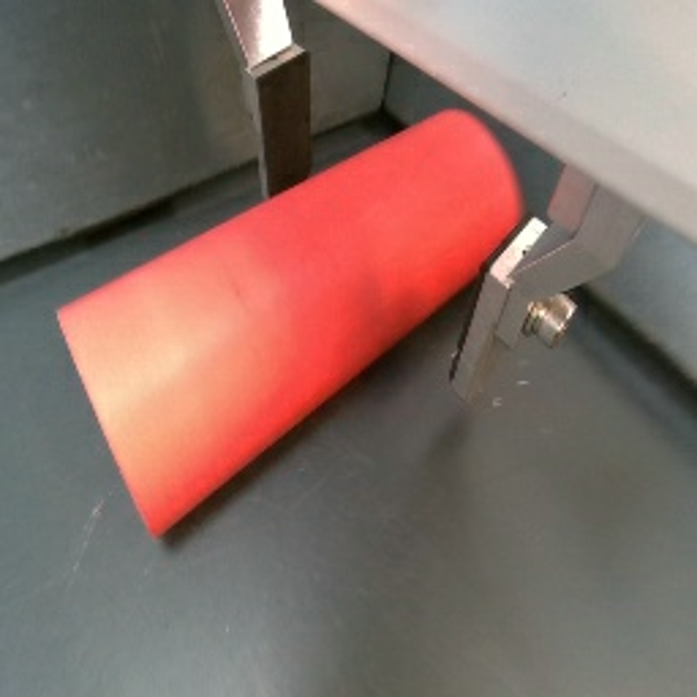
From the viewpoint of this photo, the point at (23, 377) is 14.1 centimeters away.
Of the pair the point at (69, 205) and the point at (469, 589), the one farther out is the point at (69, 205).
Straight-line distance, the point at (183, 485) to the point at (447, 671): 7.5 centimeters.
The z-distance from the camera to the point at (55, 366) is 14.4 centimeters.
The z-distance from the camera to the point at (447, 671) is 10.4 centimeters.
